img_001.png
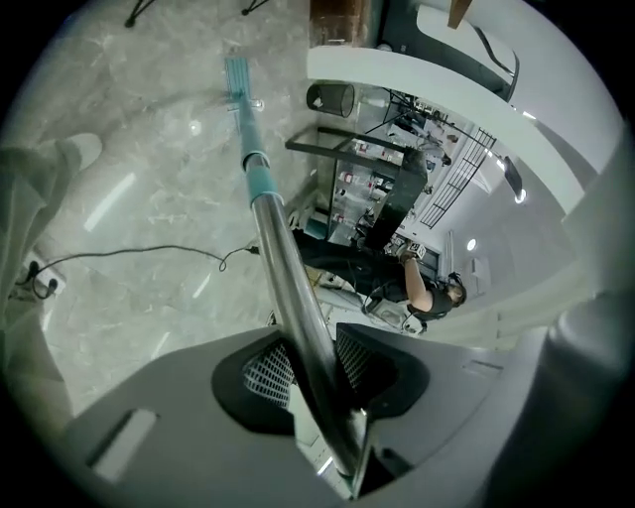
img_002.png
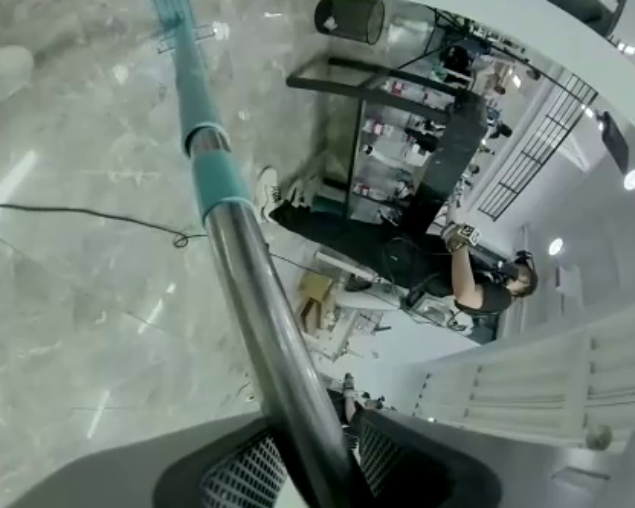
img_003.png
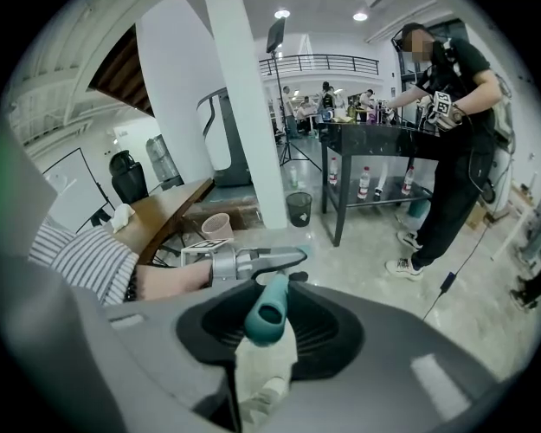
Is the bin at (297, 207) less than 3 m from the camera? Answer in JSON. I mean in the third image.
{"value": true}
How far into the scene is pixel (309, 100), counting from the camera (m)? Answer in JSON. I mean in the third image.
{"value_m": 4.086}
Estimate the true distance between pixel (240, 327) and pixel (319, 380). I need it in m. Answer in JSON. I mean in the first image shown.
{"value_m": 1.713}
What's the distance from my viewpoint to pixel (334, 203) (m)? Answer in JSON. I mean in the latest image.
{"value_m": 0.875}
